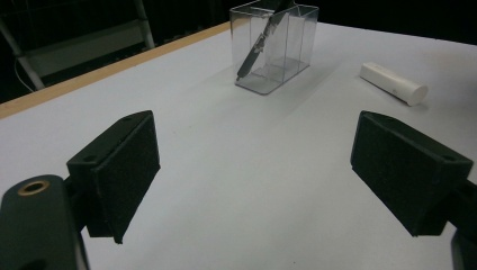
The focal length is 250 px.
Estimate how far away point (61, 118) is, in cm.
31.5
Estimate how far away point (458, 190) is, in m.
0.065
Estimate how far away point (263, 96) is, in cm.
33.2
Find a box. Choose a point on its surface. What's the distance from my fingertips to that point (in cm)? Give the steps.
Where the fingertips would meet: at (260, 139), depth ≈ 11.2 cm
Box: at (394, 83), depth ≈ 30.5 cm
Forward = object depth - fingertip depth = 30.5 - 11.2 = 19.3 cm
Right of the fingertips ≈ 18.6 cm
Down from the fingertips ≈ -6.6 cm
Total distance = sqrt(forward^2 + right^2 + down^2) = sqrt(19.3^2 + 18.6^2 + (-6.6)^2) = 27.6 cm
